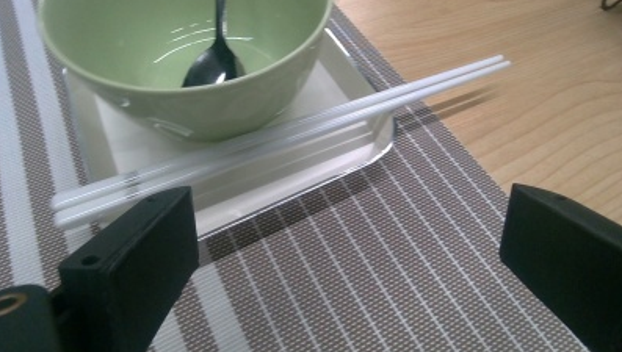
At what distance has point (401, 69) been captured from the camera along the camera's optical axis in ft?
0.752

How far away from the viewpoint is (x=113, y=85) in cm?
11.6

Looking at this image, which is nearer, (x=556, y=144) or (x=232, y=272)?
(x=232, y=272)

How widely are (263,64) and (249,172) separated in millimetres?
69

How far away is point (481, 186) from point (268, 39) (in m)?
0.149

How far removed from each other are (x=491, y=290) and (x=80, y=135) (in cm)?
21.3

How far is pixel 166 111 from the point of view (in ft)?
0.422

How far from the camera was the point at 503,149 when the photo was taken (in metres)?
0.200

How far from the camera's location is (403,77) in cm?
22.6

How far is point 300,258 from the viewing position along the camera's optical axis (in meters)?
0.160

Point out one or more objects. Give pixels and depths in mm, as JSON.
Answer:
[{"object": "tray", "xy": [350, 160], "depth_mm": 187}]

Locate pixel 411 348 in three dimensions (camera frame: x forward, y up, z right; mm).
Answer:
(144, -74, 43)

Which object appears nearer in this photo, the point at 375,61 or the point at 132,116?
the point at 132,116

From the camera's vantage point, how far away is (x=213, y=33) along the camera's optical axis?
0.202 m

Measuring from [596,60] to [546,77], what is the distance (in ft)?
0.164

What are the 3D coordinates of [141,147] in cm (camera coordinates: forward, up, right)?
(18.2, 1.5, -9.1)

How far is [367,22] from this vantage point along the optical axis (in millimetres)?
252
